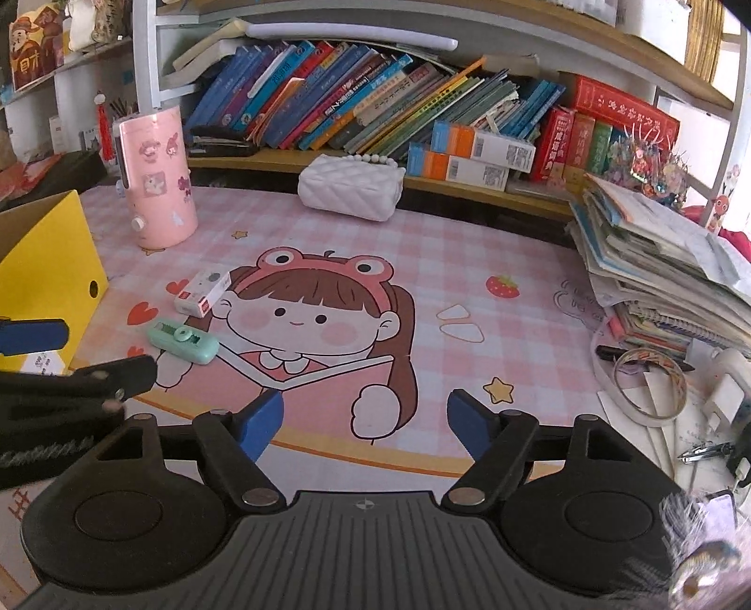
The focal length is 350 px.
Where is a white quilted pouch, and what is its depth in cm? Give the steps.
Location: (342, 185)
Edge pixels: (299, 177), (400, 196)
Size in the image = √((400 − 299)² + (196 − 177)²) = 103 px
Physical size ≈ 12.5 cm
Distance from the camera = focal length × physical size ÷ size in the image = 350 × 12.5 ÷ 103 = 42.5 cm
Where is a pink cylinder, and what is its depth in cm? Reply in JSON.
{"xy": [152, 159], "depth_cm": 29.7}
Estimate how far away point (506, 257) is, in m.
0.397
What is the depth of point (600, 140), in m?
0.440
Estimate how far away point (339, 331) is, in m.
0.287
